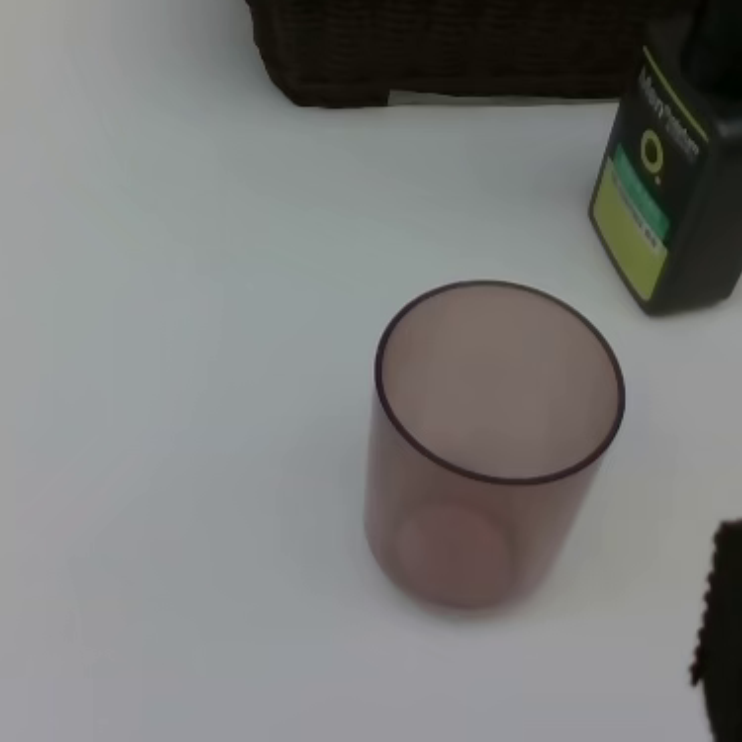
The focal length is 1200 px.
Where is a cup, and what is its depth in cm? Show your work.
Pixel: (499, 386)
Edge pixels: (484, 606), (506, 284)
Size in pixels = √((506 − 484)² + (606 − 284)²) = 323 px
Physical size ≈ 9.9 cm
Distance from the camera = focal length × physical size ÷ size in pixels = 1200 × 9.9 ÷ 323 = 36.8 cm
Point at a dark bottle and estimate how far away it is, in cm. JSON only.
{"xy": [711, 129], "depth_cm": 39.1}
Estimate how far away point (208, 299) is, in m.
0.46
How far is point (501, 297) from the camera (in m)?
0.35
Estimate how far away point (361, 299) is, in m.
0.47
